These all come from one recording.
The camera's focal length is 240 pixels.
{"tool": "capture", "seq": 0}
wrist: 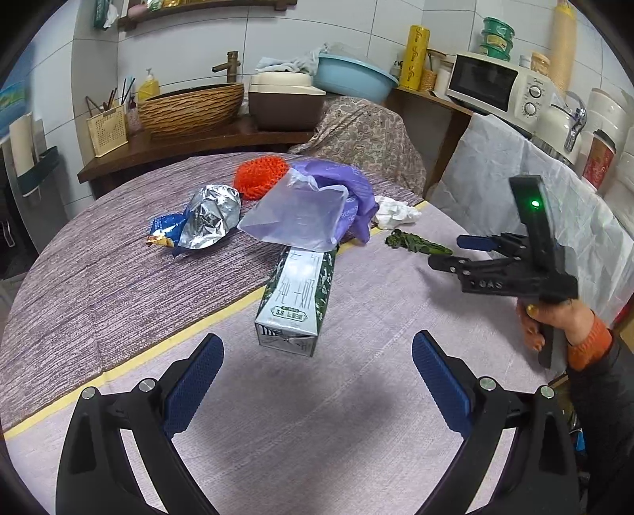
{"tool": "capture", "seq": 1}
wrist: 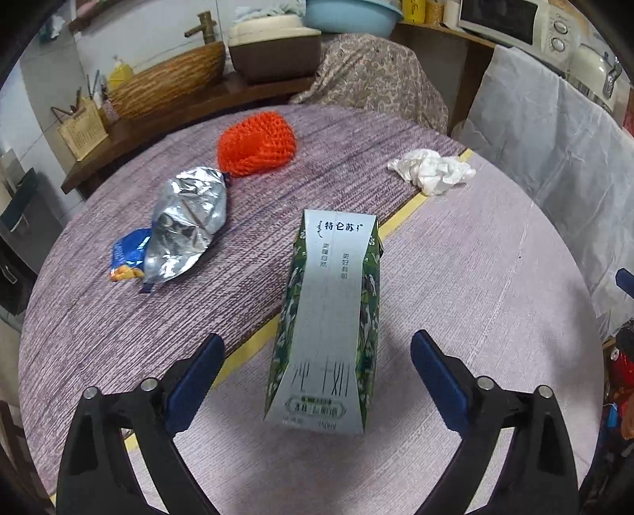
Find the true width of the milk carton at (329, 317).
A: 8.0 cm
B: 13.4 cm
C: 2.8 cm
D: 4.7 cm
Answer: D: 4.7 cm
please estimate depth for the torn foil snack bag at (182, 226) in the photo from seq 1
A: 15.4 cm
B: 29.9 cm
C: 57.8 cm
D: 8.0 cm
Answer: A: 15.4 cm
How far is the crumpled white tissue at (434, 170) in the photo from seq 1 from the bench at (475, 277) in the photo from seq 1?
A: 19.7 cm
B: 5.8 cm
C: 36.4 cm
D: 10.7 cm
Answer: D: 10.7 cm
